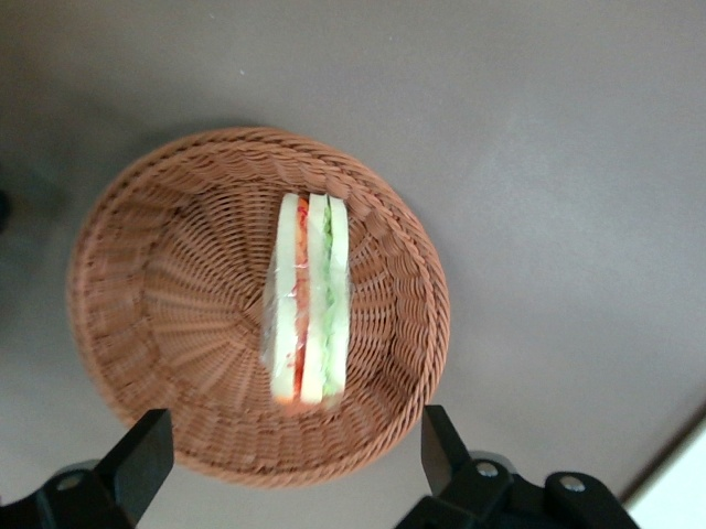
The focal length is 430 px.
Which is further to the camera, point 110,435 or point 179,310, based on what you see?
point 110,435

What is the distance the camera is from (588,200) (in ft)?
1.11

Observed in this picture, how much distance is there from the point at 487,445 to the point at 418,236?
0.768 feet

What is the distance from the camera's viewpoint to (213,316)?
36.6 centimetres

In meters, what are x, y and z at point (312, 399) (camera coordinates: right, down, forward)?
(-0.026, 0.077, 0.255)

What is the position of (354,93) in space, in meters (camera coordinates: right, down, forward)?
(-0.001, -0.135, 0.325)

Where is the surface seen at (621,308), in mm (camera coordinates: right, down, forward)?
(227, 32, 363)

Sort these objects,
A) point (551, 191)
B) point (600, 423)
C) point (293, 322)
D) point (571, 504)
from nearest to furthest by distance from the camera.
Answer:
1. point (571, 504)
2. point (293, 322)
3. point (551, 191)
4. point (600, 423)

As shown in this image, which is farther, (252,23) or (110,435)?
(110,435)

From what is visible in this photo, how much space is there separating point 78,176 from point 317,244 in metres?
0.22

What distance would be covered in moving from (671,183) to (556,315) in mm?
135

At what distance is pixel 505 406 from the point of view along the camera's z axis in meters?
0.39

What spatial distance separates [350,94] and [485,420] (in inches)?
12.24

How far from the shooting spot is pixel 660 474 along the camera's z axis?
1.322 feet

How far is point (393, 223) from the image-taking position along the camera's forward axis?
29.3 centimetres

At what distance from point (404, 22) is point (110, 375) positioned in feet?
1.18

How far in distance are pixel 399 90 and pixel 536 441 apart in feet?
1.11

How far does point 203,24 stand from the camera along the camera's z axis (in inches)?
12.46

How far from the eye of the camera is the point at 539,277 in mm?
358

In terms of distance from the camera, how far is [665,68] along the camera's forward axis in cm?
31.2

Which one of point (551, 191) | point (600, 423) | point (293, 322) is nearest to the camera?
point (293, 322)

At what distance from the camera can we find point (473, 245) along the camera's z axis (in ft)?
1.16

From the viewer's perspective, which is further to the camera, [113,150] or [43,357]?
[43,357]
